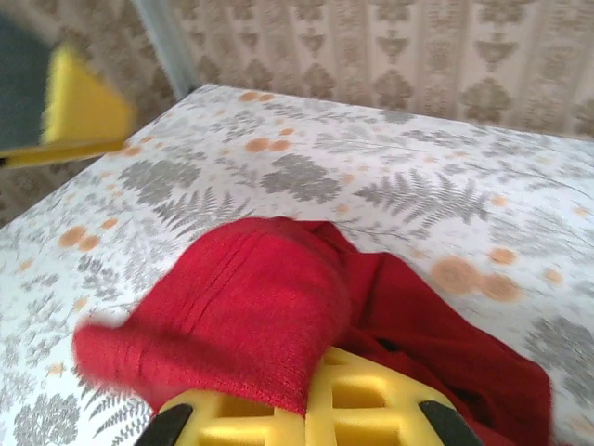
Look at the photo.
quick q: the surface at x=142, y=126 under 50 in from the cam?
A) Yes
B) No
A)
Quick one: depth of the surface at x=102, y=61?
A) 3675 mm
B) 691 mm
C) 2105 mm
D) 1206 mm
B)
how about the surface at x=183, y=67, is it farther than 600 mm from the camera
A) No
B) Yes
B)
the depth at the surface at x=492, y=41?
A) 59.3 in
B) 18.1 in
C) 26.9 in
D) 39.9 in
B)
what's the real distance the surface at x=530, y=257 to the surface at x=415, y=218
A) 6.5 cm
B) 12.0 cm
B)
